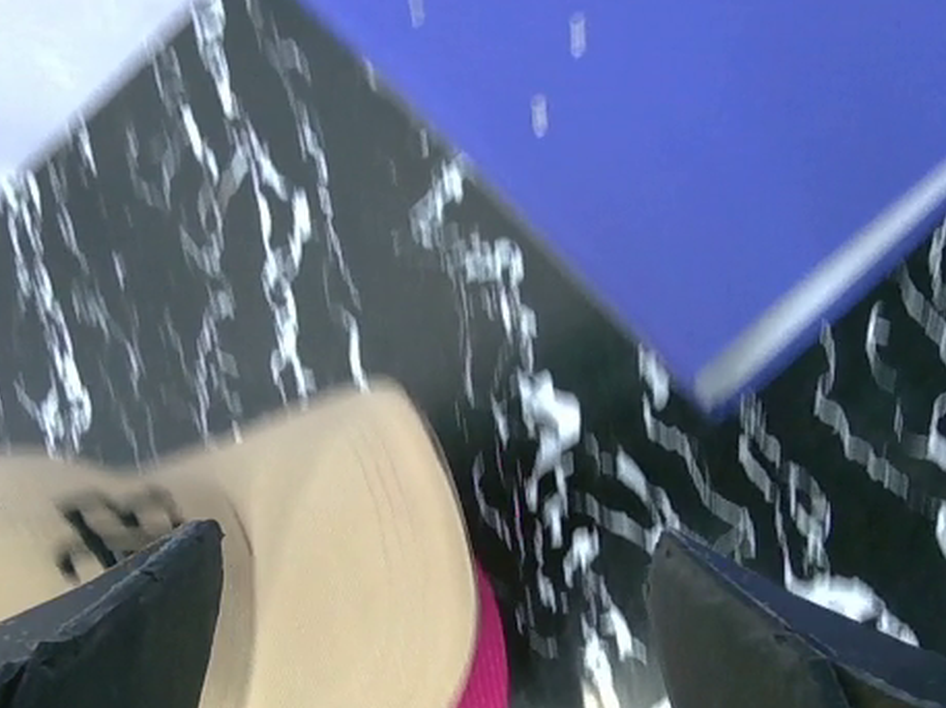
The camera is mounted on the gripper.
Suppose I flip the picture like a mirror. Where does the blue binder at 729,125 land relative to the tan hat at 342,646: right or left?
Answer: Left.
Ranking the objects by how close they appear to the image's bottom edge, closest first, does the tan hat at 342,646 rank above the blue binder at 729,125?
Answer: Yes.
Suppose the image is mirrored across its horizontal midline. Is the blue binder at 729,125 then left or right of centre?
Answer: Right.
